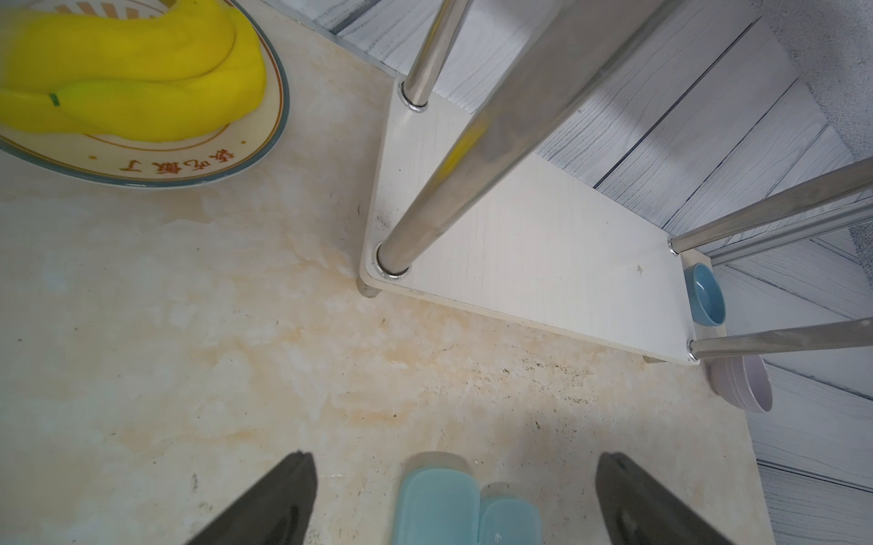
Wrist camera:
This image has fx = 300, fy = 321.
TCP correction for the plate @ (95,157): Left: 0.229 m and up: 0.070 m
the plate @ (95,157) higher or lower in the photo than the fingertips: Higher
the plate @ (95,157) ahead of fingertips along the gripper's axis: 0.152 m
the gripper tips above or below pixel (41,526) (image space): Above
